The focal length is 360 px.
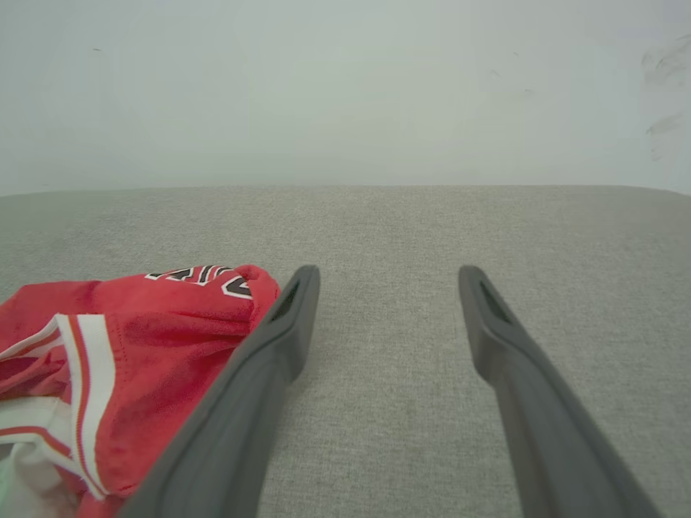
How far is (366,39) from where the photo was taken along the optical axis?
1.584 ft

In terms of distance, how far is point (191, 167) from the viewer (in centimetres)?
66.5

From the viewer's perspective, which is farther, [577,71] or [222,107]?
[222,107]

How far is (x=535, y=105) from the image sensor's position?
486mm

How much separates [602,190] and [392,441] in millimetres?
391

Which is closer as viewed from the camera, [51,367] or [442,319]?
[51,367]

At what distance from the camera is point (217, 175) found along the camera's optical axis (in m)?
0.665

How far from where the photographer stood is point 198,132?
2.031 ft

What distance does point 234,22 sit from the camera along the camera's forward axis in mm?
504

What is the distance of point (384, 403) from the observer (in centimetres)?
20.9

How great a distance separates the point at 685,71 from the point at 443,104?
1.102ft

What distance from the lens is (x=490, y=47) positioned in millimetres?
456

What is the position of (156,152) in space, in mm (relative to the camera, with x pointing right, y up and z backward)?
(-336, 191, -661)

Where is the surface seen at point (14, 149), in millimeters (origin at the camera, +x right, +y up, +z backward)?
(-641, 213, -718)

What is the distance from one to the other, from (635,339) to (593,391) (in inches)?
2.33

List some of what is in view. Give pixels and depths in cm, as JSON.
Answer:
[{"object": "pale wall", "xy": [386, 86], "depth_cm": 51.4}]

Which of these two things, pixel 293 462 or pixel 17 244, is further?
pixel 17 244

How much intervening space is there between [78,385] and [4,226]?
43.1 cm
